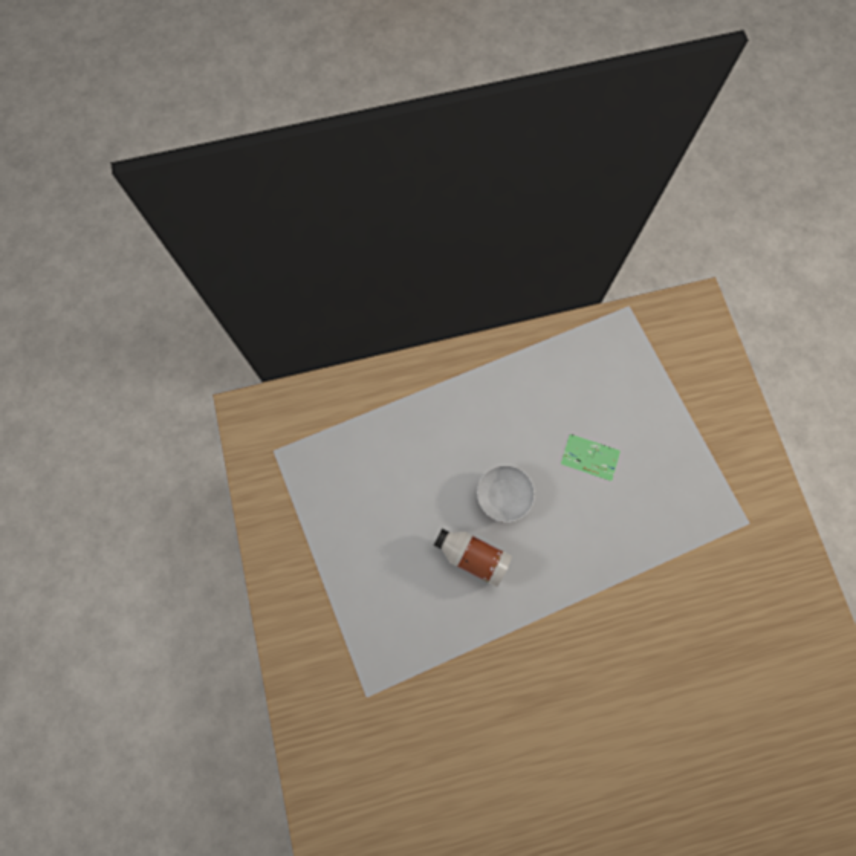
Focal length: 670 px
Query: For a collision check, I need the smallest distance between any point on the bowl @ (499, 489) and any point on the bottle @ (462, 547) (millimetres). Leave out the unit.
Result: 37
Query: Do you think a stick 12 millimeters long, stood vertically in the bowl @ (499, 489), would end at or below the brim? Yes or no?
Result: yes
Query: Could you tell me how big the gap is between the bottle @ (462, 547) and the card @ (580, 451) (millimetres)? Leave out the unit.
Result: 174
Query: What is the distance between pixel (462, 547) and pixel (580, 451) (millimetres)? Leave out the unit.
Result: 258
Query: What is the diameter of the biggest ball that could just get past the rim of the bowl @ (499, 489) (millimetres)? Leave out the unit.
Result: 87
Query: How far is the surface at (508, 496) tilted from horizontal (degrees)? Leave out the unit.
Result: 0
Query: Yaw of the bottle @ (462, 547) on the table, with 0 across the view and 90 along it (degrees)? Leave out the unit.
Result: 27
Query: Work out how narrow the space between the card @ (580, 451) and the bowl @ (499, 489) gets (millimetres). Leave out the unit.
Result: 69
